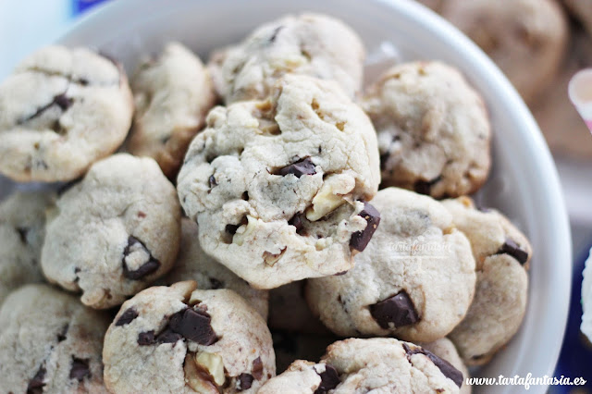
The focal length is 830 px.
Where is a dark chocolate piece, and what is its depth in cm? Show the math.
Pixel: (394, 311)
Edge pixels: (371, 313), (414, 309)
Size in the image = √((414 − 371)² + (313 − 309)²) = 43 px
True size ≈ 1.2 cm
Distance = focal length × true size ÷ size in the image = 830 × 1.2 ÷ 43 = 23.2 cm
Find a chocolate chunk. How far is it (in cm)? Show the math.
Pixel: (437, 363)
Edge pixels: (403, 343), (462, 379)
Size in the image = √((462 − 403)² + (379 − 343)²) = 69 px
True size ≈ 1.8 cm
Distance = focal length × true size ÷ size in the image = 830 × 1.8 ÷ 69 = 21.7 cm
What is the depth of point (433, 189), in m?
0.255
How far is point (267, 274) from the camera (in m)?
0.211
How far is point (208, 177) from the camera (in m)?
0.219
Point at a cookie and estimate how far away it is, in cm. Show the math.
Pixel: (284, 182)
Edge pixels: (230, 269), (339, 90)
Size in the image = √((339 − 230)² + (269 − 90)²) = 210 px
True size ≈ 5.4 cm
Distance = focal length × true size ÷ size in the image = 830 × 5.4 ÷ 210 = 21.3 cm
